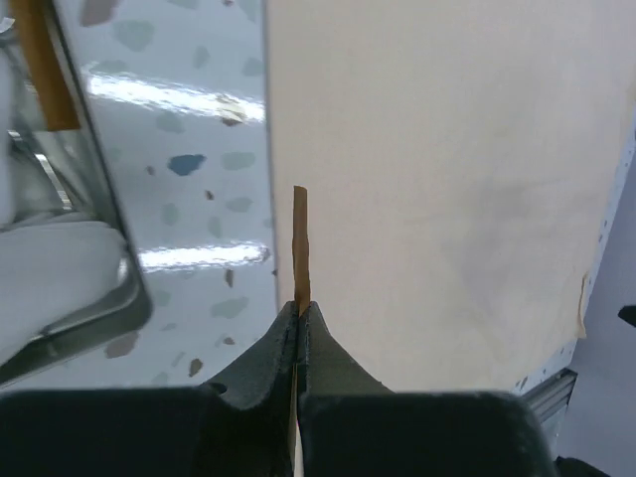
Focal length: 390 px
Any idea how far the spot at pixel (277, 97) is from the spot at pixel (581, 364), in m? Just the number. 0.846
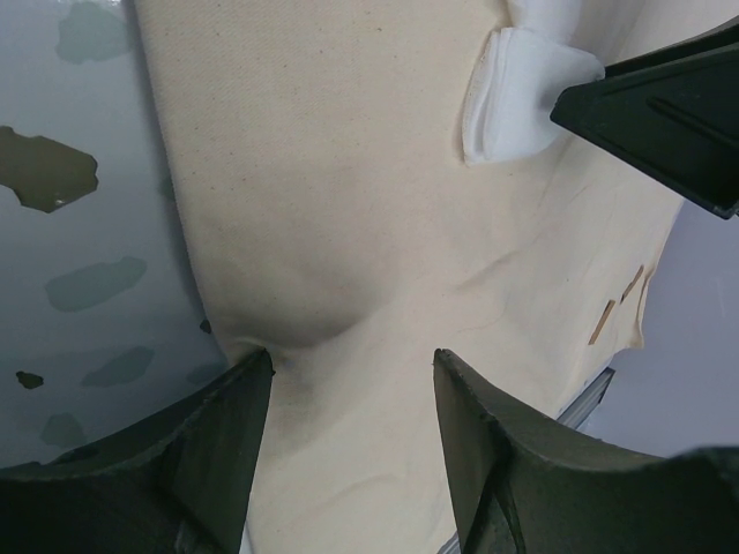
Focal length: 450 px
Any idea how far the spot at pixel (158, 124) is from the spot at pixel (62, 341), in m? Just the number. 0.054
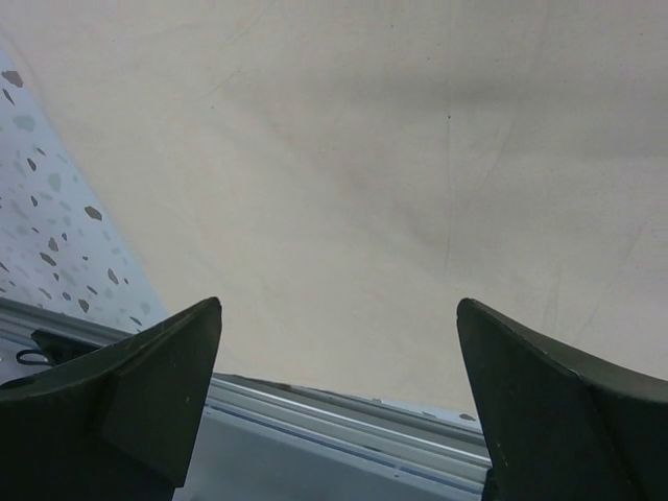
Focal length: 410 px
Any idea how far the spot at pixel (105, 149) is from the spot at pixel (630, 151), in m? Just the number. 0.331
